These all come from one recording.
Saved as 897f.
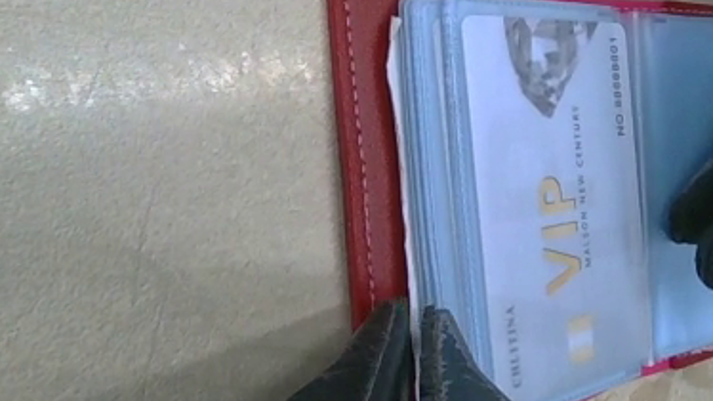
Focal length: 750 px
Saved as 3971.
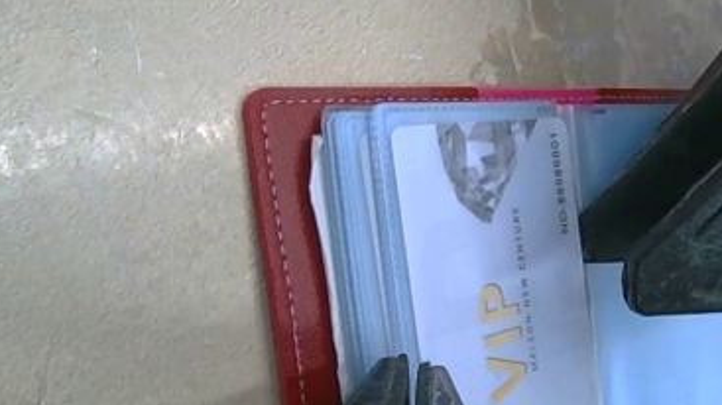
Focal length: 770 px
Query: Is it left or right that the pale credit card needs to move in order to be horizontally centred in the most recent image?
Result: Left.
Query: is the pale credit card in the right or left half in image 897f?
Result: Right.
